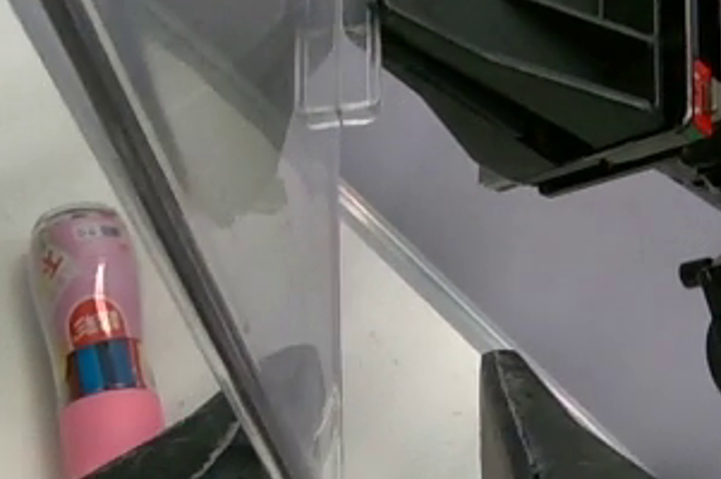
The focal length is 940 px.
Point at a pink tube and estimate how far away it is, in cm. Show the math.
Position in the image: (85, 271)
Edge pixels: (49, 347), (141, 331)
Span in pixels = √((141 - 49)² + (347 - 331)²) = 93 px
True span ≈ 3.9 cm
Distance from the camera = focal length × true span / span in pixels = 940 × 3.9 / 93 = 39.4 cm
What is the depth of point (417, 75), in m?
0.221
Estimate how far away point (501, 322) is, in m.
0.664
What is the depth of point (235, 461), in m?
0.104
